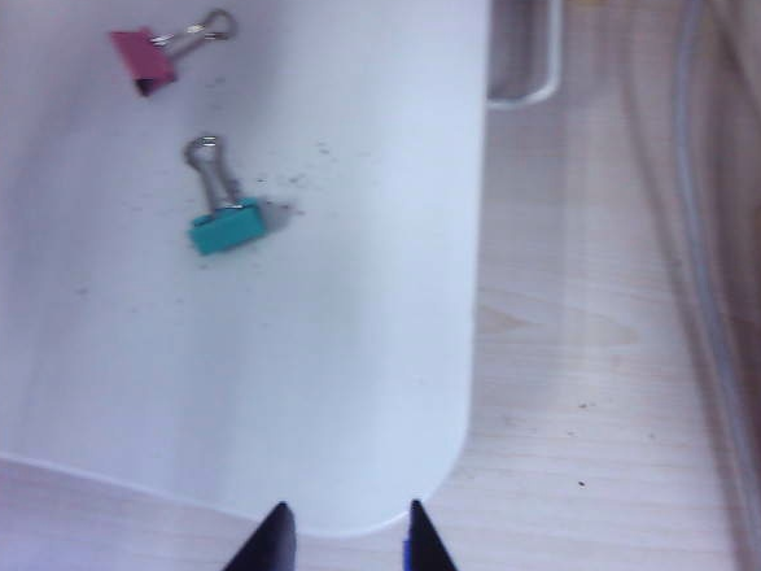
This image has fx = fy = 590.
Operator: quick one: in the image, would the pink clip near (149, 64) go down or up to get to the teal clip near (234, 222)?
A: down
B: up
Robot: A
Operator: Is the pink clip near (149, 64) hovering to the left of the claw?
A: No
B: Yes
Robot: B
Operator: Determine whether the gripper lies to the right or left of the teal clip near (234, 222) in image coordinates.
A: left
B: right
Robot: B
